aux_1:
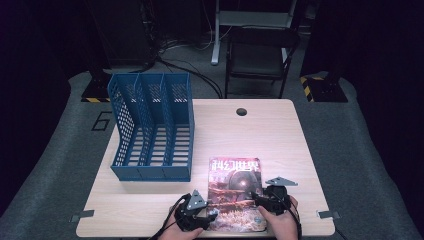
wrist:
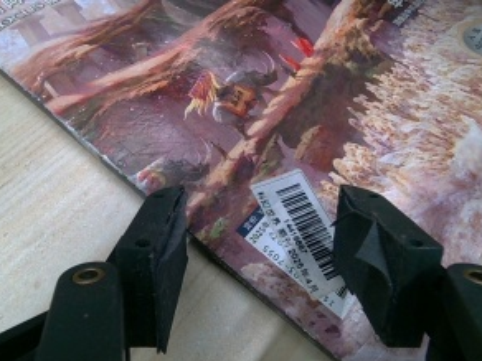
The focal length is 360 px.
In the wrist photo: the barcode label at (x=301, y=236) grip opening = 0.7 in
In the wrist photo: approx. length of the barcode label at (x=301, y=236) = 1.6 in
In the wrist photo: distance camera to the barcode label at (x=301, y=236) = 4.5 in
